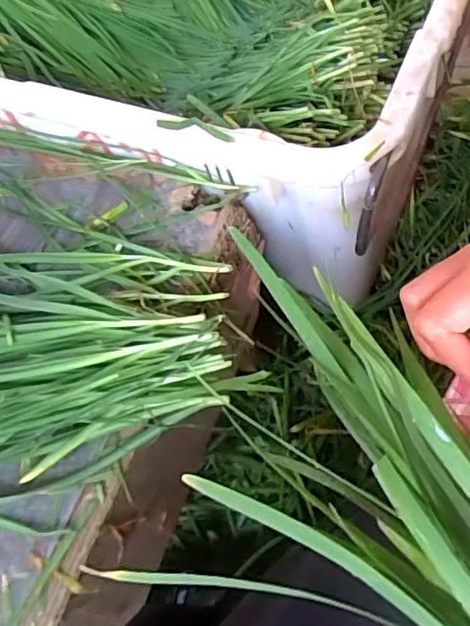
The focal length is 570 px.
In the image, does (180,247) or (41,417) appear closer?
(41,417)

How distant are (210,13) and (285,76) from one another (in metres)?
0.271

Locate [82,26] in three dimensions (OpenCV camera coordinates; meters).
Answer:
(-0.195, -0.369, 0.717)

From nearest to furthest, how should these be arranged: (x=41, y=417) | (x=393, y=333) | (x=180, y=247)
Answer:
1. (x=41, y=417)
2. (x=180, y=247)
3. (x=393, y=333)

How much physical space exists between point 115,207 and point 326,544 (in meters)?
0.361

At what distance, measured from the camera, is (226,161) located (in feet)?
1.431

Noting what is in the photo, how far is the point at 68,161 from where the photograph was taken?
55.7 cm

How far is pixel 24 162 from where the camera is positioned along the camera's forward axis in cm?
56.9

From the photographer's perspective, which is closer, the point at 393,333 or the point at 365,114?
the point at 365,114

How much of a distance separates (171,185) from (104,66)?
30.2 centimetres

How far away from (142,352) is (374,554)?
0.225 metres

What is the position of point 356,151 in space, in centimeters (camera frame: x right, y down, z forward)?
(8.9, -12.0, 40.0)

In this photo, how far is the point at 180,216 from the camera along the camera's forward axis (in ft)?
1.640

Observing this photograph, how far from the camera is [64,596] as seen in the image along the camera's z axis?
39.8cm

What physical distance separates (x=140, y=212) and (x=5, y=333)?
13.8 centimetres

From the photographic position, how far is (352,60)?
19.82 inches

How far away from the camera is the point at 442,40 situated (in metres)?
0.438

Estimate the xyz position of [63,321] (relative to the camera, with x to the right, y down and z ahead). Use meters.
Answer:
(-0.116, -0.001, 0.441)

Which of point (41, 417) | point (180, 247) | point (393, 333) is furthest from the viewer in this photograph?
point (393, 333)

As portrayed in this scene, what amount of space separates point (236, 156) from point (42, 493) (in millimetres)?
256

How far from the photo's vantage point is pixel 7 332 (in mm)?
445

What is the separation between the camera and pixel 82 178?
1.777 feet
